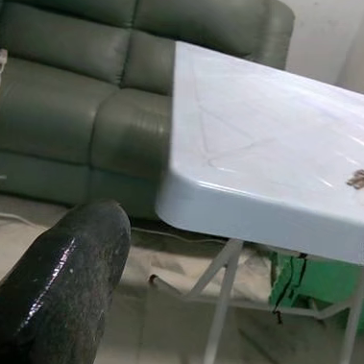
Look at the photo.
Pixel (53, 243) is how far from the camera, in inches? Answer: The camera is 3.0 inches from pixel (53, 243).
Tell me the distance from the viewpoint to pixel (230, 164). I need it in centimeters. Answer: About 35.2 centimeters.
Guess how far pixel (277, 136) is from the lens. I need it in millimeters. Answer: About 478 millimeters from the camera.
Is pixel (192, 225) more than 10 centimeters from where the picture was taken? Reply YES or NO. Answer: YES
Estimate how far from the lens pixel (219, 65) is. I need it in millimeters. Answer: Its depth is about 781 millimeters.
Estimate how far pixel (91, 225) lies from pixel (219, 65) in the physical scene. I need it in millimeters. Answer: Looks like 745 millimeters.
